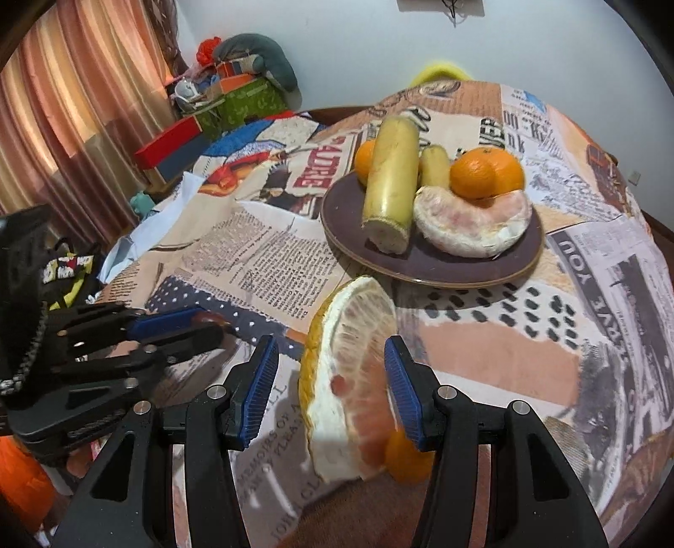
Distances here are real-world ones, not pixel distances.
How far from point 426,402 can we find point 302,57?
1.705 meters

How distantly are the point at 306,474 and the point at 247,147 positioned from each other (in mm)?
949

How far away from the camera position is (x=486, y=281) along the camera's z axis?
133mm

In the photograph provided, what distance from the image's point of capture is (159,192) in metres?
0.821

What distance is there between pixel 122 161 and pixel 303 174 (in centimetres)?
164.7

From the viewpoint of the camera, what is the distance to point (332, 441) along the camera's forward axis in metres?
0.092

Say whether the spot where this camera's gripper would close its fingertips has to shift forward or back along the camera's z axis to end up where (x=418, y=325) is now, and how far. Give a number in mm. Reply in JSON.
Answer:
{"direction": "forward", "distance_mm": 25}

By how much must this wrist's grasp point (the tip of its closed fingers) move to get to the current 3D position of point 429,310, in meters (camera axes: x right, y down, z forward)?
(0.063, -0.017, 0.029)

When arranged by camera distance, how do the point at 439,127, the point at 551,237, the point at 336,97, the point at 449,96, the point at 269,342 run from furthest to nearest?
the point at 336,97, the point at 449,96, the point at 439,127, the point at 551,237, the point at 269,342

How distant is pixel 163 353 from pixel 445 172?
240 millimetres

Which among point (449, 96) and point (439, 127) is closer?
point (439, 127)

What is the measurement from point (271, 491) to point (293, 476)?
0.016 metres

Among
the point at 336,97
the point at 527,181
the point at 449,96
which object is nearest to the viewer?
the point at 527,181

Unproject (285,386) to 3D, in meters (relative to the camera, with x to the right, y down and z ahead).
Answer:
(-0.026, 0.063, 0.144)

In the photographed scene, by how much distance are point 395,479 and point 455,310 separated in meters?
0.107

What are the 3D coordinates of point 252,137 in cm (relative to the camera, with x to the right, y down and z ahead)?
(-29.0, -53.1, 84.1)

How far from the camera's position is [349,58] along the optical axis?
40.75 inches

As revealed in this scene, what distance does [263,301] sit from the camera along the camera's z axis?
185mm

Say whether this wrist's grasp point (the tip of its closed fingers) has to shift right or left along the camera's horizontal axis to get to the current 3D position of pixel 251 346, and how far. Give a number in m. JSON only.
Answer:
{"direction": "left", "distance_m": 0.053}

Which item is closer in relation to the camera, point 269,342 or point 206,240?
point 269,342

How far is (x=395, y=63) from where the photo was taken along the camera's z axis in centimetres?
96.9

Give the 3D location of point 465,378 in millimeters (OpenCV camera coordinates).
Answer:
(75, 55, 123)

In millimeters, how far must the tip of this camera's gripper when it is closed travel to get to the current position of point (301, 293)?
67

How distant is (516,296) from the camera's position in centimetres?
14.5

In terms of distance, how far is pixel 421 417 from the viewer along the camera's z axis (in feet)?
0.223

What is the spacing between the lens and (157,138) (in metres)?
0.733

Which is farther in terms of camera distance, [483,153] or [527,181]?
[527,181]
